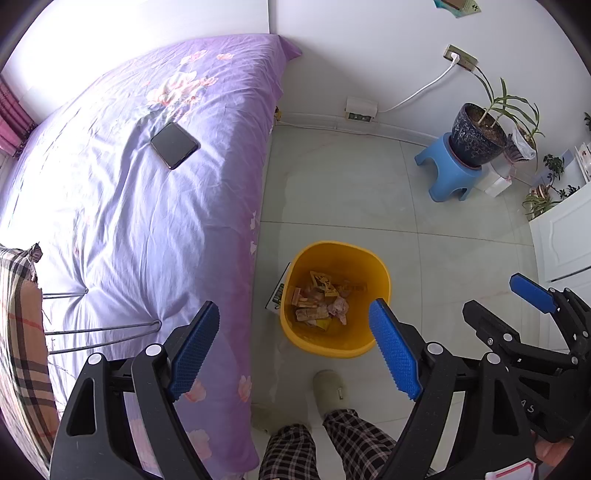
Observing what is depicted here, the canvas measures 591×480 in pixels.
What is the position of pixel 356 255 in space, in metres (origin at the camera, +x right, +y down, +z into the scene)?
(0.131, 0.026, 0.466)

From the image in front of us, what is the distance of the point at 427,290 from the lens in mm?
785

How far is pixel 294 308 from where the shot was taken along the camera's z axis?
602 mm

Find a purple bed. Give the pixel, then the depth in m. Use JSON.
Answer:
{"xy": [140, 206], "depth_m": 0.357}

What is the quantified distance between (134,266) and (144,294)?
0.176 feet

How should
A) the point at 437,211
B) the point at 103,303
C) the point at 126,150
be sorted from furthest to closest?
the point at 437,211, the point at 126,150, the point at 103,303

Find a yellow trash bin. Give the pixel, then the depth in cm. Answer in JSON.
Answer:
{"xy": [381, 280], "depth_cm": 45.3}

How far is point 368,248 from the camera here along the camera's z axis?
2.745ft

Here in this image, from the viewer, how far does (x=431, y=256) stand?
828 mm

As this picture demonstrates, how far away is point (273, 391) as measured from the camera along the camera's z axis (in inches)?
26.31

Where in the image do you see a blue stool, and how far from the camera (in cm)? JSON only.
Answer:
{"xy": [453, 171], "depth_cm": 75.0}

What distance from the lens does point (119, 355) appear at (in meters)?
0.272

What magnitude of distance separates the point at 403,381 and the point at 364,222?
84.5cm

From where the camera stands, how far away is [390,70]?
655 mm

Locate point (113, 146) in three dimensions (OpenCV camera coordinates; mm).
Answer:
(-493, -264, 430)

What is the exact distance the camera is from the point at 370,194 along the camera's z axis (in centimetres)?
91.1

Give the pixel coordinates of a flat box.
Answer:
(277,291)

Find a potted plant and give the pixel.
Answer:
(480, 136)

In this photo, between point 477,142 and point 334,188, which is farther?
point 334,188

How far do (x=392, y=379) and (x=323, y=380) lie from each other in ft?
0.891

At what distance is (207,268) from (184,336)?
252mm

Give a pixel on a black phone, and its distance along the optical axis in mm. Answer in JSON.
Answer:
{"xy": [174, 144], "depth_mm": 404}

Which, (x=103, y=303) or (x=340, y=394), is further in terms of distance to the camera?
(x=340, y=394)
